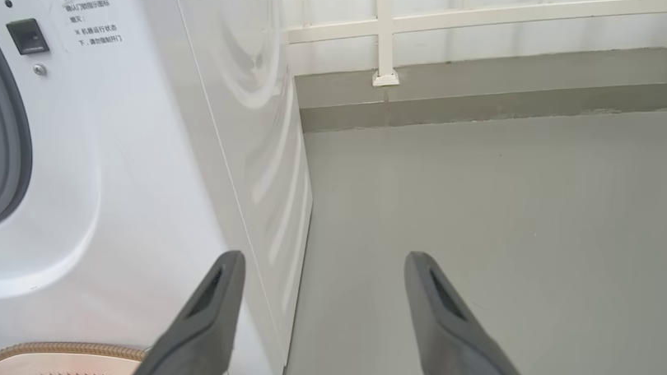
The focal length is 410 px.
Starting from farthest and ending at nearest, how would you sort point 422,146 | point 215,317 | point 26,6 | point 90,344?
point 422,146 → point 90,344 → point 26,6 → point 215,317

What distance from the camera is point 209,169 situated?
0.320m

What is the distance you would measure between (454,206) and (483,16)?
59.4 cm

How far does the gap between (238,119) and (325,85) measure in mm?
916

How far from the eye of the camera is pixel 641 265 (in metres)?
0.649

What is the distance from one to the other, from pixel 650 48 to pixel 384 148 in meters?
0.853

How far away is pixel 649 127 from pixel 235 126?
1.039 metres

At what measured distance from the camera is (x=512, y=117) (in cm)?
111.2

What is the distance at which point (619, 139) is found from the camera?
0.972 meters

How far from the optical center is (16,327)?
0.436 metres

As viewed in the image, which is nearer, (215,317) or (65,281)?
(215,317)

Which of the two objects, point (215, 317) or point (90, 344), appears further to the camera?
point (90, 344)

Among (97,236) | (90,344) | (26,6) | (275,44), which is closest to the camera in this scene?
(26,6)

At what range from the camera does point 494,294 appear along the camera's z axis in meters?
0.631

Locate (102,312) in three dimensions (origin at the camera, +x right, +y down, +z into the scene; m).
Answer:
(-0.249, 0.135, 0.408)

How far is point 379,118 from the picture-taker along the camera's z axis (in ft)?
3.786

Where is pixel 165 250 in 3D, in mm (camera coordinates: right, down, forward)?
(-150, 56, 348)

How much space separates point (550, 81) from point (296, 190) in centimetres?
80.2

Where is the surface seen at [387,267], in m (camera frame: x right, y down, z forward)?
(0.093, 0.142, 0.701)

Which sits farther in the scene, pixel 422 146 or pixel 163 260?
pixel 422 146

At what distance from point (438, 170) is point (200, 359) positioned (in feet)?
3.007

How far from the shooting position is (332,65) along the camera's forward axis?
1.304 m

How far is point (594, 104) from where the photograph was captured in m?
1.074
